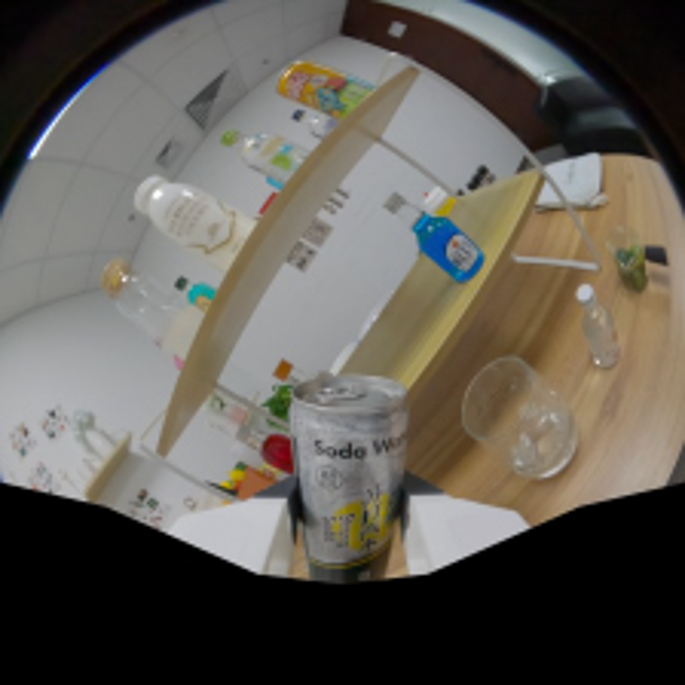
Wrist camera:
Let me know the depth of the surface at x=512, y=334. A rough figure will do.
33 cm.
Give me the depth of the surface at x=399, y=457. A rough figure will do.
10 cm.
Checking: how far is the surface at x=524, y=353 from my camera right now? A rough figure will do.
30 cm.
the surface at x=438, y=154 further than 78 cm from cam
Yep.
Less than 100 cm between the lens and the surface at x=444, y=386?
Yep.
